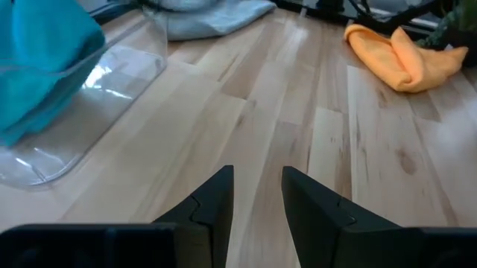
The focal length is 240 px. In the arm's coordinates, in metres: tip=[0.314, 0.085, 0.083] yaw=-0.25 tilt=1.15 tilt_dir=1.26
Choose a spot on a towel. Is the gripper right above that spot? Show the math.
Towel: at (413, 68)
Going straight down, the gripper lands at: (238, 256)
Offset right in the image ~ 0.271 m
Offset up in the image ~ 0.279 m
Image right, in the arm's axes = (cos(yaw), sin(yaw)) = (cos(-0.25), sin(-0.25)) = (0.969, -0.247)
Image up, in the arm's axes = (-sin(yaw), cos(yaw)) = (0.247, 0.969)
Move = offset right * image right + offset up * image up = 0.271 * (0.969, -0.247) + 0.279 * (0.247, 0.969) = (0.332, 0.203) m
Goal = tip + move = (0.314, 0.085) + (0.332, 0.203) = (0.646, 0.288) m
Length of the move = sqrt(0.332**2 + 0.203**2) = 0.389 m
Lined up (within 0.02 m)? 0.389 >= 0.02, so no
